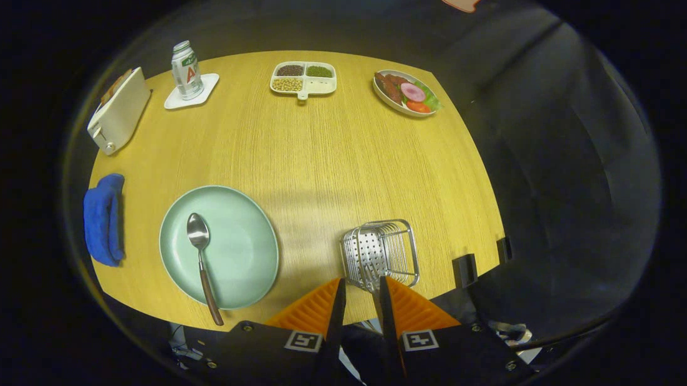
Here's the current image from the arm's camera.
Prompt: What's the z-distance of the spoon located at (199, 244) from the camera?
Response: 24.2 cm

Prompt: What's the distance to the pale green plate located at (245, 262) from the camera position?
Response: 26.2 cm

Prompt: The pale green plate located at (245, 262) and the spoon located at (199, 244): distance?
Response: 8.5 cm

Prompt: Any idea how far pixel (335, 51) is from pixel (330, 104)?
Response: 32.2 cm

Prompt: Where along the depth axis is pixel (330, 104), counting from the camera?
Response: 41.7 cm

